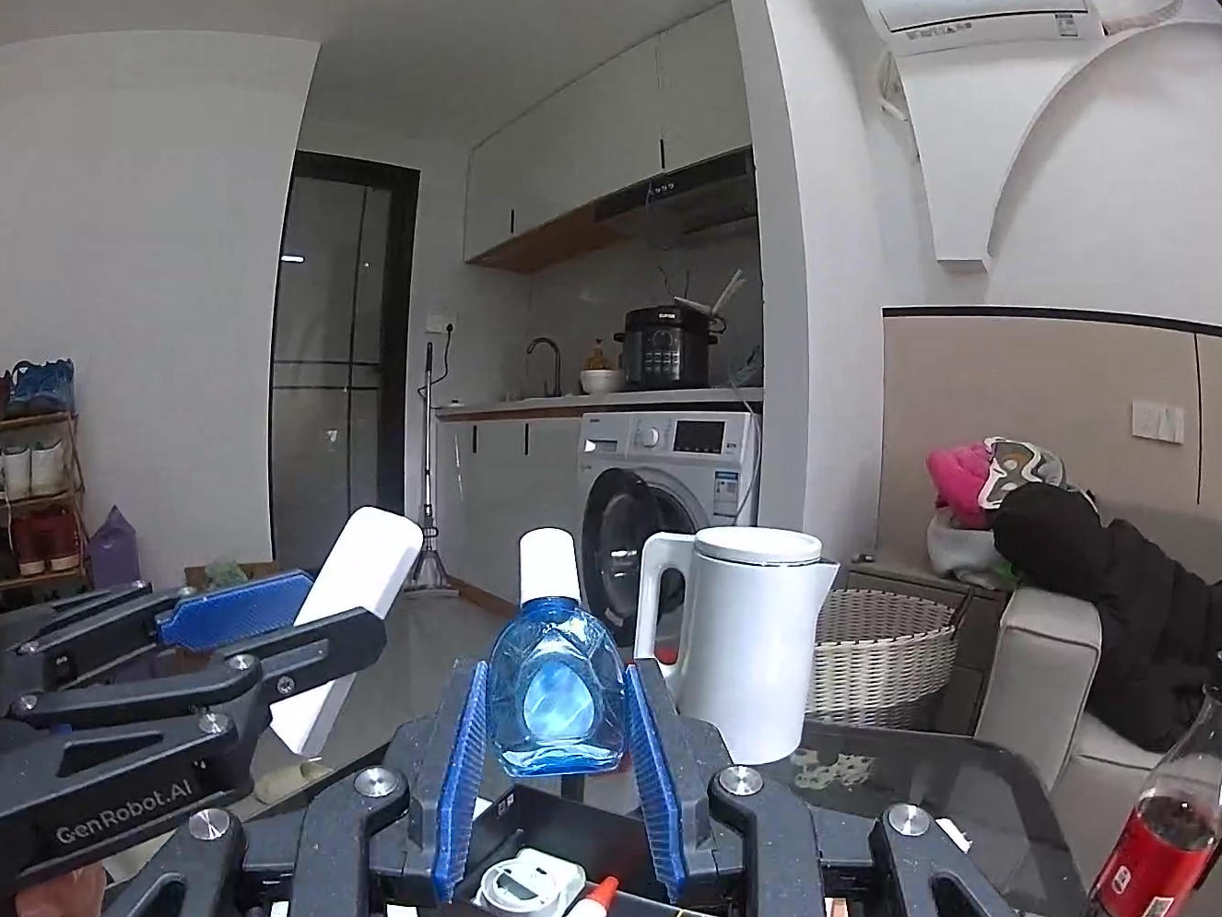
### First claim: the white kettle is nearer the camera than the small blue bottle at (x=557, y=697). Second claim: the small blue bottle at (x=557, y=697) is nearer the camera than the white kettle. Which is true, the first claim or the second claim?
the second claim

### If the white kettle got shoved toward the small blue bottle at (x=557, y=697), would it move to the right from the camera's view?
no

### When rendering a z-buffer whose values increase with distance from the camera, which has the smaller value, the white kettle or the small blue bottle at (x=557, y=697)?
the small blue bottle

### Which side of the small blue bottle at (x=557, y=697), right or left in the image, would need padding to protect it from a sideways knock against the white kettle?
right

